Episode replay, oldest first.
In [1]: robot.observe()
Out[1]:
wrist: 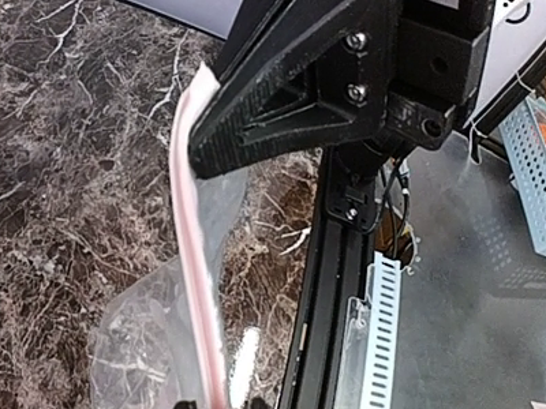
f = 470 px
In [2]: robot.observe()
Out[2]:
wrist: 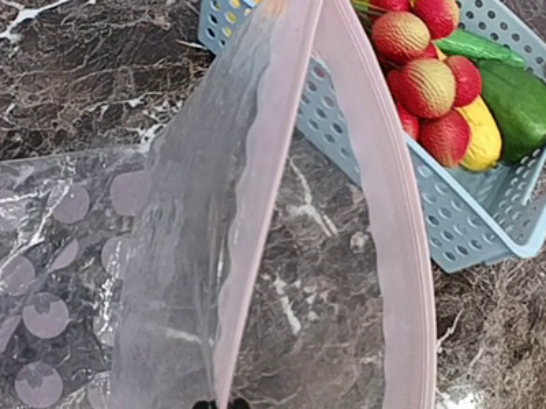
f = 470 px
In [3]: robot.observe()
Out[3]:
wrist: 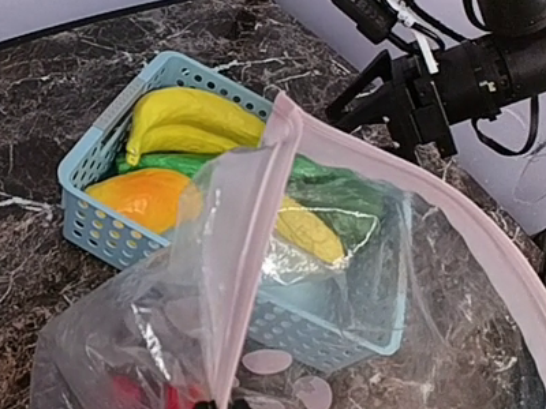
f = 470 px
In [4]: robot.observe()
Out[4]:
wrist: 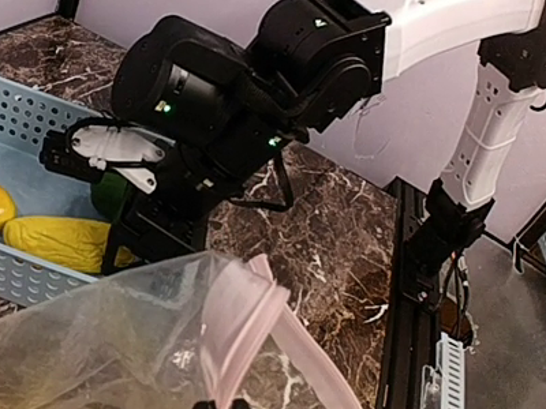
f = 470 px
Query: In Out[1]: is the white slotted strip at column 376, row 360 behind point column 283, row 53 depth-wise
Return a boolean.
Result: true
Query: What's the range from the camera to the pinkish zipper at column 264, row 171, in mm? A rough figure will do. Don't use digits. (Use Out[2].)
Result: ninety-eight millimetres
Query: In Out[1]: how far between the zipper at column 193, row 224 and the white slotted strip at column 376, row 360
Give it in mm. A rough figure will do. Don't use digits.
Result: four hundred twenty-three millimetres
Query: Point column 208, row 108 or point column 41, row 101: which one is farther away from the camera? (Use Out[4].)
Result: point column 41, row 101
